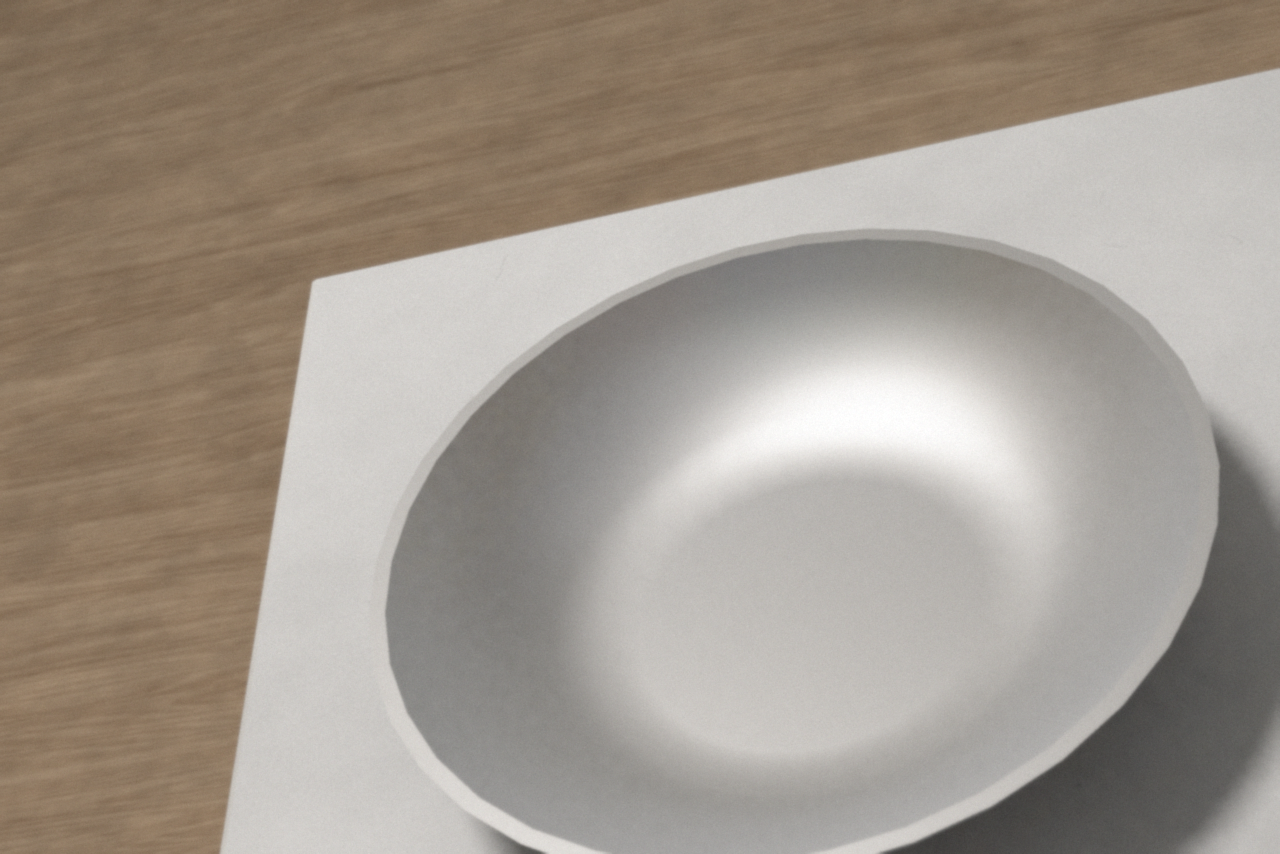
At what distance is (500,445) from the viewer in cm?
44.6

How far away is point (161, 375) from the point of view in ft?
6.74

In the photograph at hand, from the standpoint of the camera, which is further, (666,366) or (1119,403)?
(666,366)

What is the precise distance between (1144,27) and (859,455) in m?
1.65

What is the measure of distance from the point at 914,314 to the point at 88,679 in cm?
145.7

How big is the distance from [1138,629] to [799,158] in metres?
1.66

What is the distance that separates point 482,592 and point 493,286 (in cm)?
10.5

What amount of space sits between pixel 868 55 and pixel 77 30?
894mm

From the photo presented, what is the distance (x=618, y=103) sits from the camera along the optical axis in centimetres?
214.9

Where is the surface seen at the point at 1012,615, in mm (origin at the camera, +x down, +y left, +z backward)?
(32, -63, -407)

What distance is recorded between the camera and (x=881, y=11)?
2.14 m

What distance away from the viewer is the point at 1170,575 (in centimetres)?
37.9

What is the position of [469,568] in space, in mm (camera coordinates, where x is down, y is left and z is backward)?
(25, 31, -433)

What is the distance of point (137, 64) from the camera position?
2431 mm

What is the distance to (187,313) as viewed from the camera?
2.11 m

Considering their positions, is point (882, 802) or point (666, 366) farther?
point (666, 366)

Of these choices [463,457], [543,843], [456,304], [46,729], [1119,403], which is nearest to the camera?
[543,843]

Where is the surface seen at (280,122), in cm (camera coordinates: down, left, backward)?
(-28.8, 34.0, -228.1)

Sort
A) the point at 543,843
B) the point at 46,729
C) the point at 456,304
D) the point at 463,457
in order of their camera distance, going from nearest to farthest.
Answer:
the point at 543,843 → the point at 463,457 → the point at 456,304 → the point at 46,729

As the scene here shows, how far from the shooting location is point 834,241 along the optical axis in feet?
1.48

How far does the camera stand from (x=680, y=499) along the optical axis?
1.471 ft

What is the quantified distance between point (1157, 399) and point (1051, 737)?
6.8 centimetres

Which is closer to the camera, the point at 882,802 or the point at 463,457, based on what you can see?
the point at 882,802
